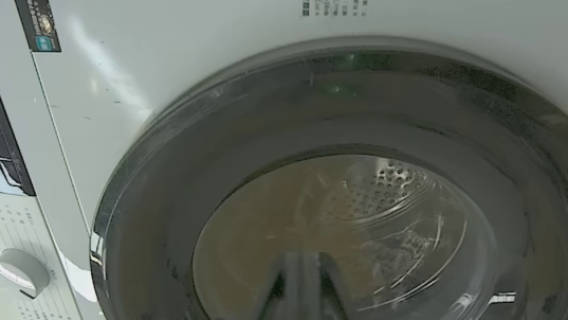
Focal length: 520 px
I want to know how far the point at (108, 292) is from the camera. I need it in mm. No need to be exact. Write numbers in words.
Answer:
four hundred eighty-eight millimetres
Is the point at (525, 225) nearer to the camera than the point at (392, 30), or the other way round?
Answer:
the point at (392, 30)
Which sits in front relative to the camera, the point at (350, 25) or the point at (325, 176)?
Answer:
the point at (350, 25)
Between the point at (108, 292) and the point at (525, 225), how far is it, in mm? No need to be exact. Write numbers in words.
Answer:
three hundred eighty-eight millimetres
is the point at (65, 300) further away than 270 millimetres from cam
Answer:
yes
